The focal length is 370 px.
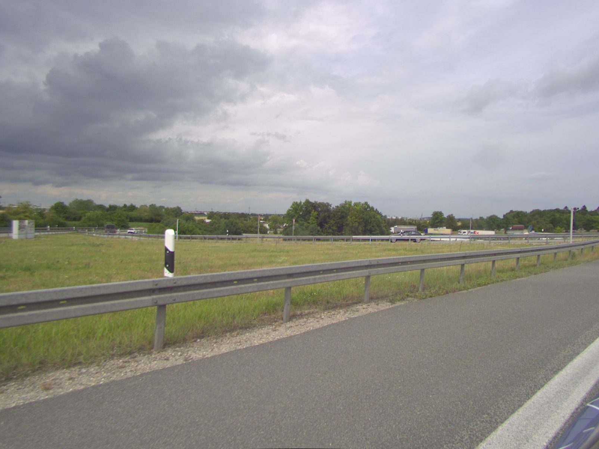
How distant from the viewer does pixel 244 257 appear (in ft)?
54.7

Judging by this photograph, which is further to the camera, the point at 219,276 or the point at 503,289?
the point at 219,276

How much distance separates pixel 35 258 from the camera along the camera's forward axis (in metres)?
14.3

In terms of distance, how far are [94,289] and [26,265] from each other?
509cm

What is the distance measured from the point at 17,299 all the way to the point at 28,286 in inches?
72.0

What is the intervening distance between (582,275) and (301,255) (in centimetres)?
1096

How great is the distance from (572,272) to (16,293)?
1519 cm

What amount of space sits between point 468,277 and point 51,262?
1330cm

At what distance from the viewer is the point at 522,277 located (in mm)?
10661

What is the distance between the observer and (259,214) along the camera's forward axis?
4046 centimetres

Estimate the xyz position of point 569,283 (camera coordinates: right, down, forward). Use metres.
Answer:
(6.77, 1.43, 9.33)

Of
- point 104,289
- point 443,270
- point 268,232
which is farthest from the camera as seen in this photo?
point 268,232

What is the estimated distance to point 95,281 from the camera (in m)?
9.61

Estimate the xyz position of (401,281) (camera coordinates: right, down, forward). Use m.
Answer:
(2.55, 1.36, 9.30)

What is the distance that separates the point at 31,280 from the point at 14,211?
84.1m

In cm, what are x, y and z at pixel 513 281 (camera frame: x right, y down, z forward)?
(553, 142, 962)

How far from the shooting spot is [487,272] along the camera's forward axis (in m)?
11.5

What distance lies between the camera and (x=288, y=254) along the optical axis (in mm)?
18787

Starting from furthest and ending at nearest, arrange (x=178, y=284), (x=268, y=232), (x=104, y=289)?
(x=268, y=232), (x=178, y=284), (x=104, y=289)

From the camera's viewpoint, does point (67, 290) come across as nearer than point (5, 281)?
Yes

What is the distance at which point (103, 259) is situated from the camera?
14334mm

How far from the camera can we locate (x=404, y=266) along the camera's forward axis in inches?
300
